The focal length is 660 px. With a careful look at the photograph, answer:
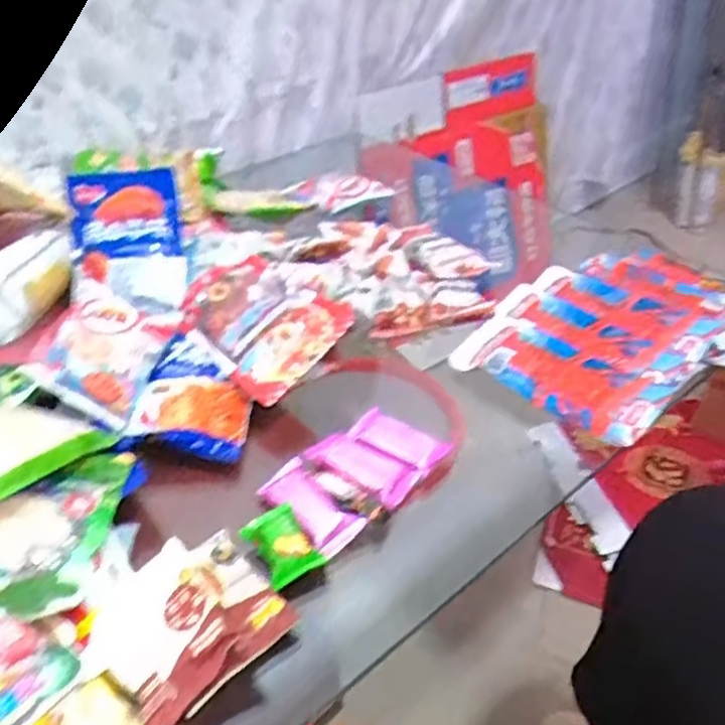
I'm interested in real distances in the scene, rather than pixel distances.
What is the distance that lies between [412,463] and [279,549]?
0.142 metres

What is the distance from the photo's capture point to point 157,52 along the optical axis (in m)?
0.934

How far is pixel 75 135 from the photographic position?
912 mm

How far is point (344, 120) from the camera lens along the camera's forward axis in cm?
116.7

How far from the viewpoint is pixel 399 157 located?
121.5cm

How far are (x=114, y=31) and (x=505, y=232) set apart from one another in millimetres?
896

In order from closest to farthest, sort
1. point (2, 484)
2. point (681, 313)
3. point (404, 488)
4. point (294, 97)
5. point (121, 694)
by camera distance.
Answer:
point (121, 694) < point (2, 484) < point (404, 488) < point (681, 313) < point (294, 97)

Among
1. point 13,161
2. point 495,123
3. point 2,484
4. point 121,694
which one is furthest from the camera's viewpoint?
point 495,123

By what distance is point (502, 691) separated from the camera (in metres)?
0.887

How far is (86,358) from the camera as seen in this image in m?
0.615

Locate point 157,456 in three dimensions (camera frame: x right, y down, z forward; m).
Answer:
(-0.184, 0.084, 0.591)

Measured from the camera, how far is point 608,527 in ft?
3.440

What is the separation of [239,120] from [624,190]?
1.360m

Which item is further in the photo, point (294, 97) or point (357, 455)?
point (294, 97)

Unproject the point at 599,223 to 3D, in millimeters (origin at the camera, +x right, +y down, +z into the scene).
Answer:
(738, -434, 2054)

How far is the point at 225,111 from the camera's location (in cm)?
104.6

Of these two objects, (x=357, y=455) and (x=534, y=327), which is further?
(x=534, y=327)

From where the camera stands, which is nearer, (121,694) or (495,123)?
(121,694)

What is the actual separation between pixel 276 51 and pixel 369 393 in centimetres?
59.2

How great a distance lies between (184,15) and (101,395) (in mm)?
612

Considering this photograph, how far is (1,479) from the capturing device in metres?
0.474

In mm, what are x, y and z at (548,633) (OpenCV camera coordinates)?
(261, 381, 926)

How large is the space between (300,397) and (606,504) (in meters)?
0.554
